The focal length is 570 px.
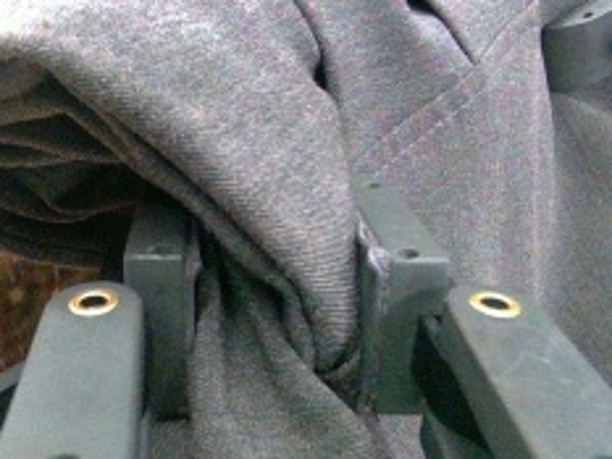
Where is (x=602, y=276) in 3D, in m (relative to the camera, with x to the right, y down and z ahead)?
(0.091, 0.015, 0.192)

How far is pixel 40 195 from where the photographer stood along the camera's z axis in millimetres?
101

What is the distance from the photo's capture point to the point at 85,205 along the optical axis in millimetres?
105

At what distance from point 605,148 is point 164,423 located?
0.171 metres

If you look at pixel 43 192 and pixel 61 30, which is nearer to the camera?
pixel 61 30

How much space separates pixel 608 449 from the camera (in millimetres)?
55

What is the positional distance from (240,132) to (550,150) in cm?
14.6

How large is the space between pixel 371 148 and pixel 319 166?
30 millimetres

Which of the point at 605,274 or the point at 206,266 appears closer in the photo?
the point at 206,266

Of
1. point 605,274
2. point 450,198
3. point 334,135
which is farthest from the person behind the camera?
point 605,274

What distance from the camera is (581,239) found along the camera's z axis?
0.197 m

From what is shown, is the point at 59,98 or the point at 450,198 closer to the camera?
the point at 59,98

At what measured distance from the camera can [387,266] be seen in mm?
80

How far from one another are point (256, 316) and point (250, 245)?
11 mm

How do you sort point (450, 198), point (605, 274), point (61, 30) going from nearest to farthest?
point (61, 30), point (450, 198), point (605, 274)

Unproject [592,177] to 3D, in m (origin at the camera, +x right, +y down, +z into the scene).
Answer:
(0.092, -0.017, 0.199)

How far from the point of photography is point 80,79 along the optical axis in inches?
2.82

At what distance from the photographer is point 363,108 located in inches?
4.54

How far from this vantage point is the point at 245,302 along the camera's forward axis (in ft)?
0.292

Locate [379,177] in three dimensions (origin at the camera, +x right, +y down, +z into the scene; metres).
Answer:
(0.014, -0.011, 0.117)

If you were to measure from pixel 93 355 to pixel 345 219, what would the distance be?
0.044 m

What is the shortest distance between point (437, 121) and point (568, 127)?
3.56 inches

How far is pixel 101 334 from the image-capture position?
6.6 cm
